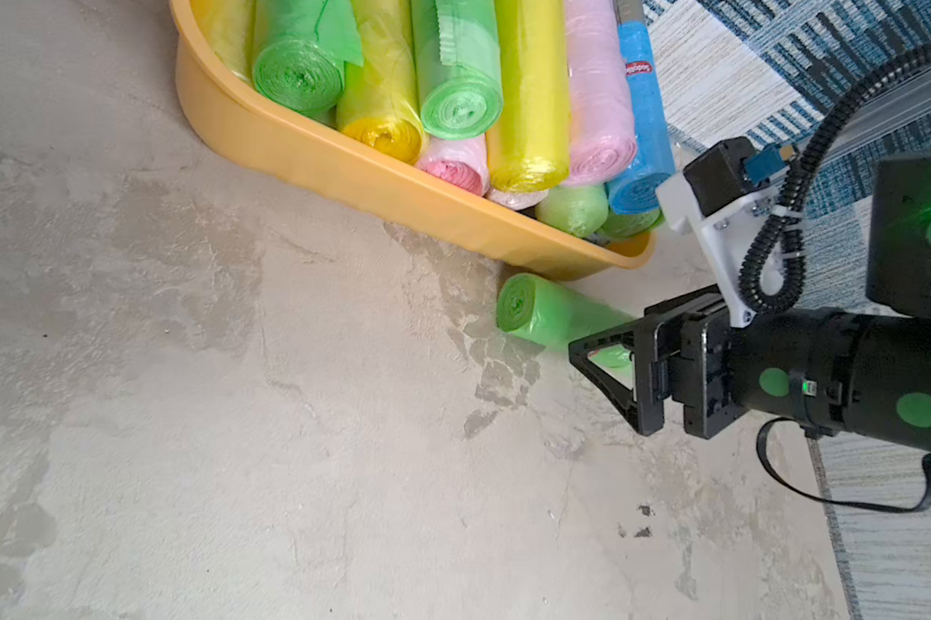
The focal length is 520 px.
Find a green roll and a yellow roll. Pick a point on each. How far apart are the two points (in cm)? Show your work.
Green roll: at (455, 27), depth ≈ 24.1 cm
Yellow roll: at (378, 101), depth ≈ 25.2 cm
Offset in the image plane ≈ 4.6 cm
Depth offset = 25.2 − 24.1 = 1.1 cm
Total distance = √(offset in the image plane² + depth offset²) = √(4.6² + 1.1²) = 4.7 cm
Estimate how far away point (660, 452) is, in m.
0.45
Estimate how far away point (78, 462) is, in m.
0.22
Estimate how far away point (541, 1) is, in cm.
28.8
